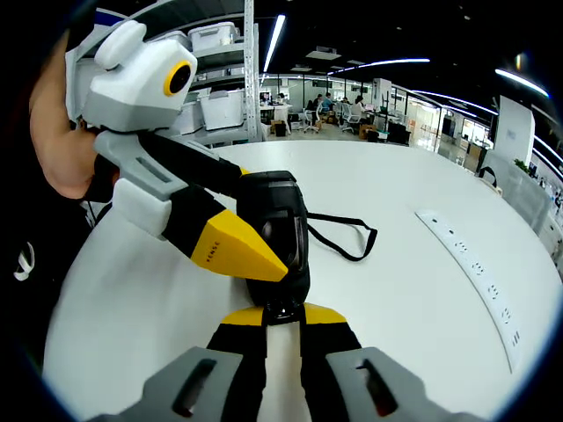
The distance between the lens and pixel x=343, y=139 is 372.7 cm.
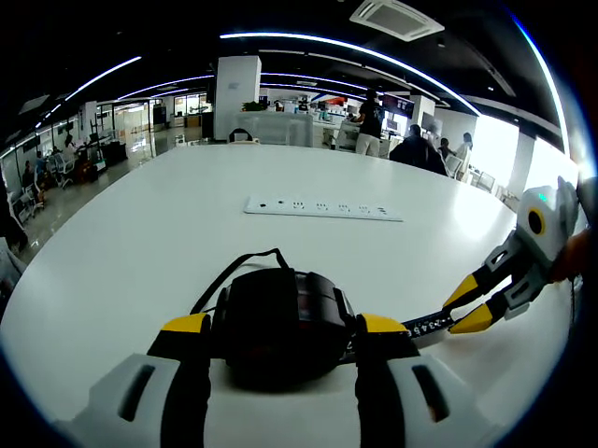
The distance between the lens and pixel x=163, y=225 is 26.2 cm.
